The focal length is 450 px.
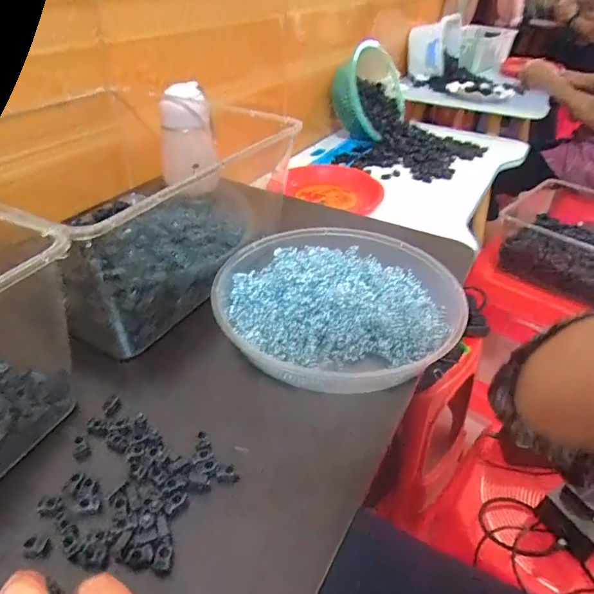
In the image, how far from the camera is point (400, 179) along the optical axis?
103.8 centimetres

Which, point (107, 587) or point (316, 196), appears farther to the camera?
point (316, 196)

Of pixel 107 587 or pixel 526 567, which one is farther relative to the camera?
pixel 526 567

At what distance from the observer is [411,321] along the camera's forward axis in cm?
41.9

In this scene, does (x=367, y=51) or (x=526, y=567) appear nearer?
(x=526, y=567)

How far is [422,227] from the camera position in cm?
117.9

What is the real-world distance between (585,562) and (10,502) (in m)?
0.62

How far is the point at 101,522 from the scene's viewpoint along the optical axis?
29.1 cm

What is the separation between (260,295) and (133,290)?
0.12 meters

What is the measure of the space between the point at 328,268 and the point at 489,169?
0.88m

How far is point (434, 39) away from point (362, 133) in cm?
84.0

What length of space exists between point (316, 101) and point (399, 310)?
3.164 ft

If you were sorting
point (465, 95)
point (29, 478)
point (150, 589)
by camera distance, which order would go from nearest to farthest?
point (150, 589) → point (29, 478) → point (465, 95)

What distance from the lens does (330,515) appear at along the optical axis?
0.31 m

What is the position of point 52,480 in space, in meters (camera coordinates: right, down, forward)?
(-0.169, 0.127, 0.312)

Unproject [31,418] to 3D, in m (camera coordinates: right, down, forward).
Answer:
(-0.188, 0.086, 0.319)

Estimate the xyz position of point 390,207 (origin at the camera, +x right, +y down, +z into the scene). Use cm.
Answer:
(22.8, -21.9, 110.1)

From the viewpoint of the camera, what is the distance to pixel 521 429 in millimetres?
269

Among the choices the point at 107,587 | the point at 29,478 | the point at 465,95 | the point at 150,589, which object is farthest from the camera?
the point at 465,95

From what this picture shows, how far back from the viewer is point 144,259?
0.41 meters

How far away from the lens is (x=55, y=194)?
0.61 m

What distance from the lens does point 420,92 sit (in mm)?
1470

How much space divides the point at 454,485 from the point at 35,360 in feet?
2.68
